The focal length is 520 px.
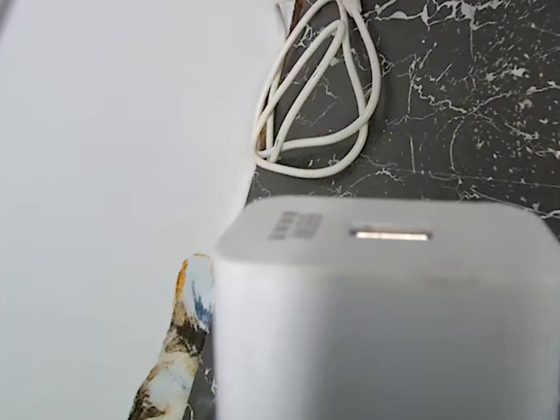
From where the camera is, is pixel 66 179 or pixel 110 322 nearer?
pixel 66 179

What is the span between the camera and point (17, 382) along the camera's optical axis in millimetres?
520

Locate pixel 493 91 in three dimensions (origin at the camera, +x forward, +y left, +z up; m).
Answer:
(0.325, -0.144, 0.075)

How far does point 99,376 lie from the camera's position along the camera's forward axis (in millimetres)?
550

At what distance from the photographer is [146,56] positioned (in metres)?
0.533

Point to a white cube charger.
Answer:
[389,353]

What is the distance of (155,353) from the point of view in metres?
0.573

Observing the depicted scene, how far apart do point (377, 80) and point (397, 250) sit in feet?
1.205

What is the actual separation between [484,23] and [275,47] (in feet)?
0.975

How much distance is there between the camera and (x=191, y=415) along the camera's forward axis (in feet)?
1.782

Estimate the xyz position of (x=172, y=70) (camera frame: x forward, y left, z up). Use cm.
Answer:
(54.7, 10.5, 13.6)

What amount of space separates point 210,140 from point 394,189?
0.249 metres

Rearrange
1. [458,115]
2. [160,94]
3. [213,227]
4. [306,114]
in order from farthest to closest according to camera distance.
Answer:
[213,227], [160,94], [306,114], [458,115]

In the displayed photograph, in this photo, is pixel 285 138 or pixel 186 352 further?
pixel 186 352

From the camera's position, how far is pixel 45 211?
511mm

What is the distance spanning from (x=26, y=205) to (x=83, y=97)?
9.8 cm

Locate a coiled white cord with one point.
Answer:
[319, 83]

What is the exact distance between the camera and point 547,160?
0.283 m

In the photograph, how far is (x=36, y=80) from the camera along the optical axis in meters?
0.495
